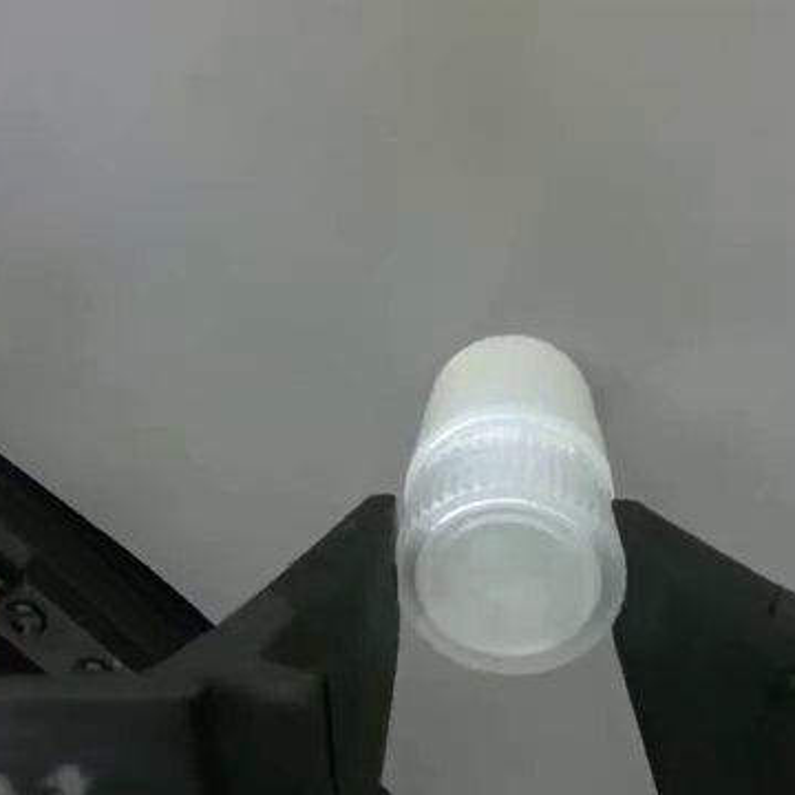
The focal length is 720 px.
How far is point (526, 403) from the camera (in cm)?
10.7
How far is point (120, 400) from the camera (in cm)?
15.2
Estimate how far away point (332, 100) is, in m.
0.123
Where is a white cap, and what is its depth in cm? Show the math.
Location: (509, 539)
Opposite edges: (400, 504), (610, 504)
Span in pixels = 610 - 400 = 210 px
True span ~ 2.8 cm
Distance = focal length * true span / span in pixels = 720 * 2.8 / 210 = 9.6 cm
